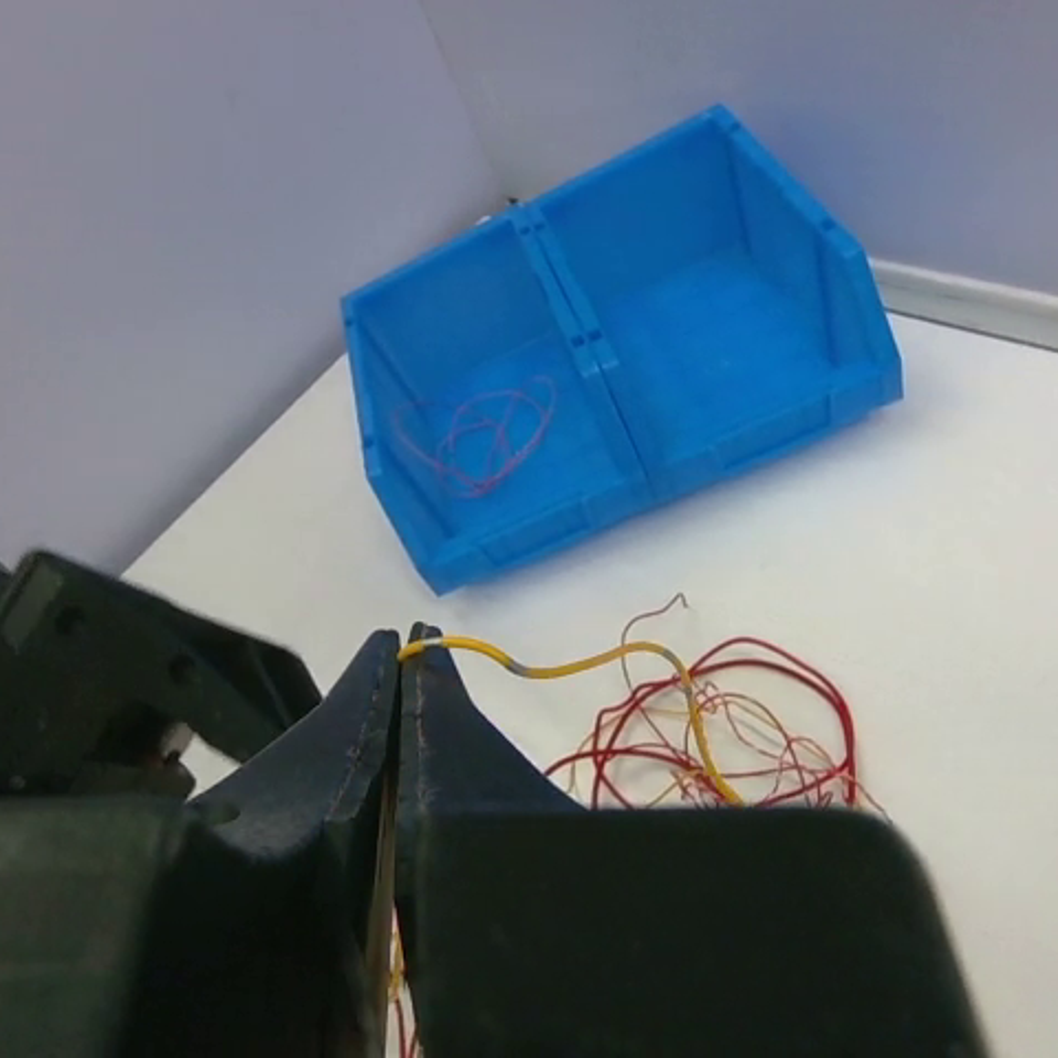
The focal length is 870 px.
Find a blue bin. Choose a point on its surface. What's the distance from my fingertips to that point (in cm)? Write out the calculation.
Where the fingertips would meet: pixel (408, 648), depth ≈ 14.9 cm
Blue bin: pixel (662, 325), depth ≈ 64.8 cm
Ahead = object depth - fingertip depth = 64.8 - 14.9 = 49.9 cm
Right of the fingertips ≈ 17.1 cm
Down from the fingertips ≈ -17.6 cm
Distance = sqrt(ahead^2 + right^2 + down^2) = sqrt(49.9^2 + 17.1^2 + (-17.6)^2) = 55.6 cm
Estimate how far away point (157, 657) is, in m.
0.228
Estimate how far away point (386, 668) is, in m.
0.119
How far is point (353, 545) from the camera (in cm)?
65.9
